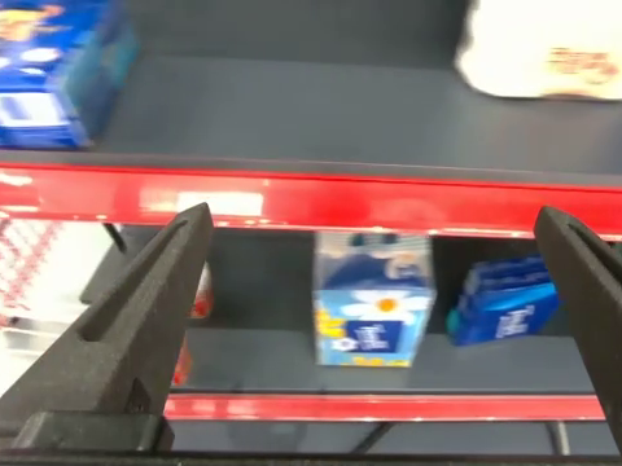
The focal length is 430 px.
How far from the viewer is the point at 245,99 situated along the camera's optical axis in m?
0.332

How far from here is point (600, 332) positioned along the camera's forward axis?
0.091 metres

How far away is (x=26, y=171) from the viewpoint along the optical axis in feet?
0.913

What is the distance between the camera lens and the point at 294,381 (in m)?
0.609

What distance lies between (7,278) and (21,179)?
37.3cm

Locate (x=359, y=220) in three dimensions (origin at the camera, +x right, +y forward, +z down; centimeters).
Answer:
(3.3, 28.2, -0.8)

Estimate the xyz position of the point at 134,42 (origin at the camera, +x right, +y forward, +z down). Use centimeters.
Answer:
(-15.0, 37.2, -16.3)

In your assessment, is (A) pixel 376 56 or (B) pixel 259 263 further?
(B) pixel 259 263

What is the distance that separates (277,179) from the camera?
0.892ft

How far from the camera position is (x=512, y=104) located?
0.326 m

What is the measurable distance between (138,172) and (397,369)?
0.470 m

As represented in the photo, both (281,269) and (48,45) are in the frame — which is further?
(281,269)

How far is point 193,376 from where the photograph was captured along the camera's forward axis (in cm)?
62.3

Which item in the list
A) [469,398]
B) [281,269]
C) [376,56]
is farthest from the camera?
[281,269]

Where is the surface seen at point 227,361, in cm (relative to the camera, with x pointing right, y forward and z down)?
(-12.2, 63.5, 19.0)

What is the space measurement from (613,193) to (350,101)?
19.6cm

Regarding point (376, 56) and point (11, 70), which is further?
point (376, 56)

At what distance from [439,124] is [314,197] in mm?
116

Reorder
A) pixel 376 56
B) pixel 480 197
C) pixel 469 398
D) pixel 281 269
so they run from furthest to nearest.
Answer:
pixel 281 269, pixel 469 398, pixel 376 56, pixel 480 197

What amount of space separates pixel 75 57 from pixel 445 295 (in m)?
0.578

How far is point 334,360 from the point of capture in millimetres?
600

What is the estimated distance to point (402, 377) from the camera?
0.601 m

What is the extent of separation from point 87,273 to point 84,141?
1.172 m
